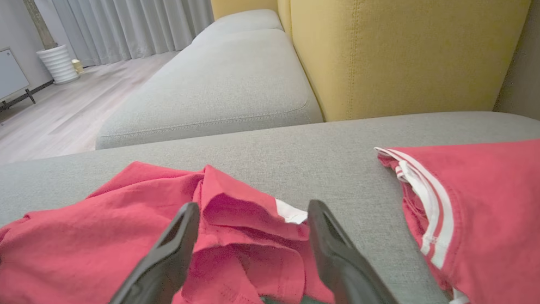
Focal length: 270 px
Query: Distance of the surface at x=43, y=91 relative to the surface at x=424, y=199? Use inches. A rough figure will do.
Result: Close to 149 in.
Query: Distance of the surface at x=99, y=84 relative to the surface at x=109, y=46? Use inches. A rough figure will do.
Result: Close to 50 in.
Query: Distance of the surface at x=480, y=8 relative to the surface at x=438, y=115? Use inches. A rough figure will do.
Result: Close to 7 in.
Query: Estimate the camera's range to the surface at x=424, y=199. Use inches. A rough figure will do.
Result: 8 in or so.
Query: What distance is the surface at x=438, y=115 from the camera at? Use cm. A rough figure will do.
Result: 44 cm from the camera.
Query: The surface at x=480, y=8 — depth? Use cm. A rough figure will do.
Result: I'd say 46 cm.
